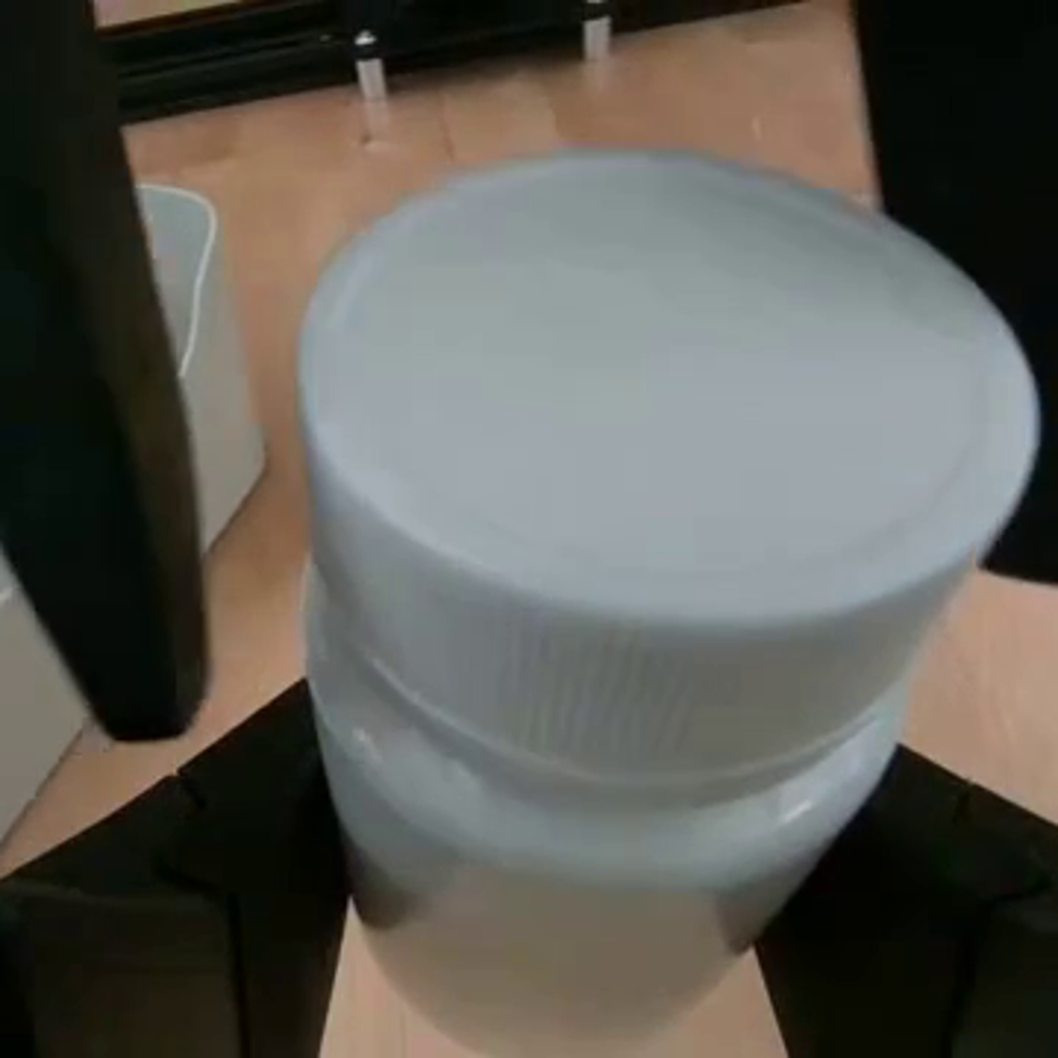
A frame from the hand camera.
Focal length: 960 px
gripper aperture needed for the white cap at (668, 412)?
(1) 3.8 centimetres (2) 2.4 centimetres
(1) 3.8 centimetres
